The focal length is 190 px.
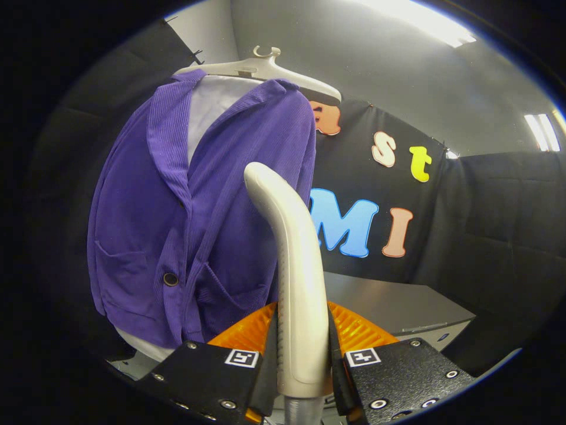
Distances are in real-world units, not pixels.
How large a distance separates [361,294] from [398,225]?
0.650 m

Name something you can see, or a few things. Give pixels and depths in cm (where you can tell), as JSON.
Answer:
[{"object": "pale hanger", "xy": [266, 71]}, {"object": "dark button", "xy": [171, 279], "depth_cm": 19.8}, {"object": "purple jacket", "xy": [196, 218], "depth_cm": 22.1}, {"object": "grey box-like cabinet", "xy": [390, 304], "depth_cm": 36.6}, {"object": "steamer handle", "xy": [296, 272], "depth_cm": 11.2}]

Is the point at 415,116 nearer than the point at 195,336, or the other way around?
the point at 195,336

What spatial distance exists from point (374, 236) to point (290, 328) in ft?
2.934

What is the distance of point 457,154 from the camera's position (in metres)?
0.889

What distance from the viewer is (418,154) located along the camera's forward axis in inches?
35.90

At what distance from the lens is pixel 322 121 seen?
852 millimetres

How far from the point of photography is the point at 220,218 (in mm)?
224

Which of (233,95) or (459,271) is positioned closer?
(233,95)

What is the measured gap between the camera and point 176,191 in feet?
0.678

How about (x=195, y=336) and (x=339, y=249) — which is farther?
(x=339, y=249)

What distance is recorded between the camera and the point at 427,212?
2.961 ft

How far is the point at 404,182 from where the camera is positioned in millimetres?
892

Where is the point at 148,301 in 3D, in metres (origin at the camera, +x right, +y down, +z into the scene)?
(-0.205, 0.146, 0.204)

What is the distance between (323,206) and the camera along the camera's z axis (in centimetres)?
84.2

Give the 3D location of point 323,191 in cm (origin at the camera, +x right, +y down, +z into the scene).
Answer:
(17.9, -10.8, 84.4)

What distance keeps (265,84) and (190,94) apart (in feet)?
0.416

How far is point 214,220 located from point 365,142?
3.054ft
